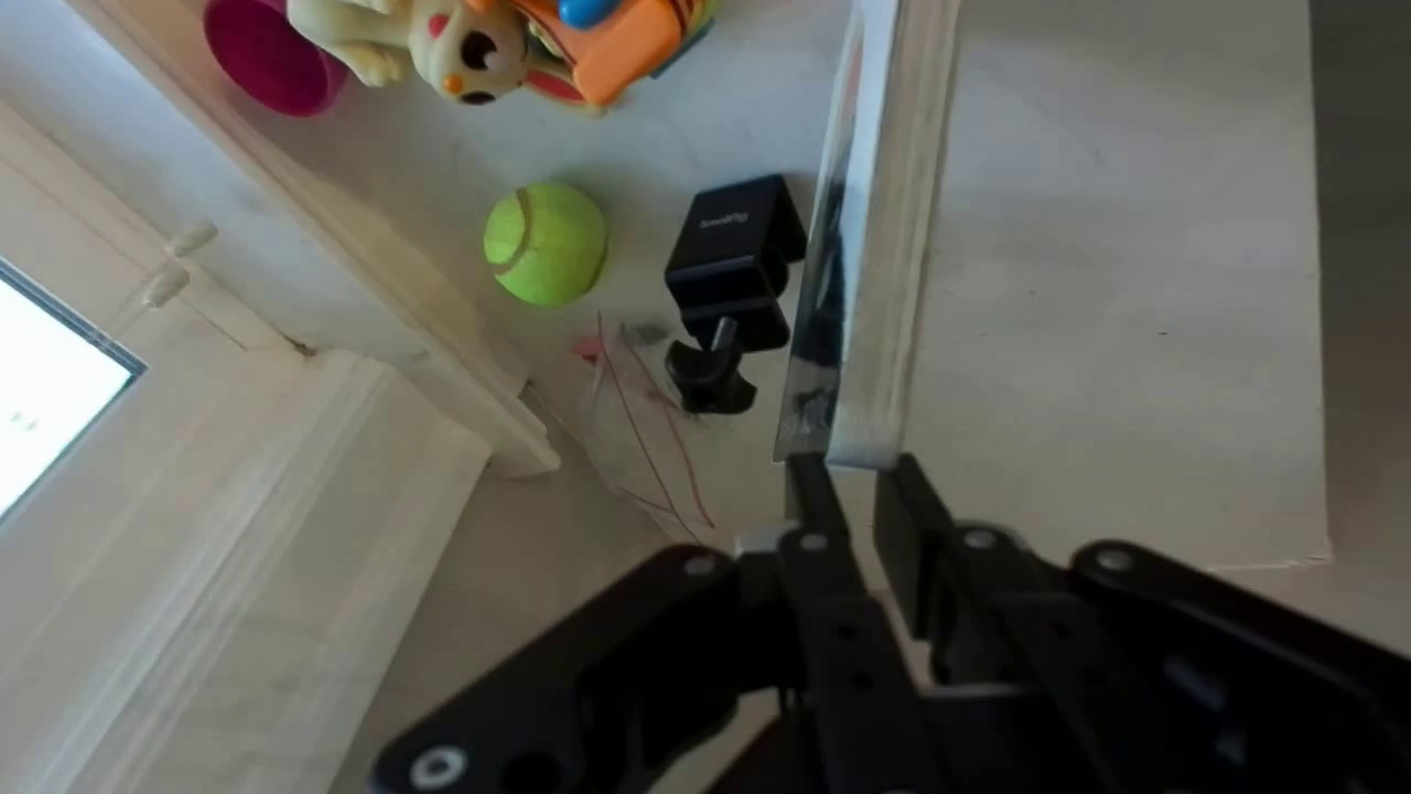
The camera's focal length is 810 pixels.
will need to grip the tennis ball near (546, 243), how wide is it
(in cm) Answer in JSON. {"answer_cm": 6.4}
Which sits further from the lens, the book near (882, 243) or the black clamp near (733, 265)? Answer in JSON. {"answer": "black clamp"}
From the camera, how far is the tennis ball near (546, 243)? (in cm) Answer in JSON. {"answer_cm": 40.5}
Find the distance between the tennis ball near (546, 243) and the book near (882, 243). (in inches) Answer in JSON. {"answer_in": 11.2}
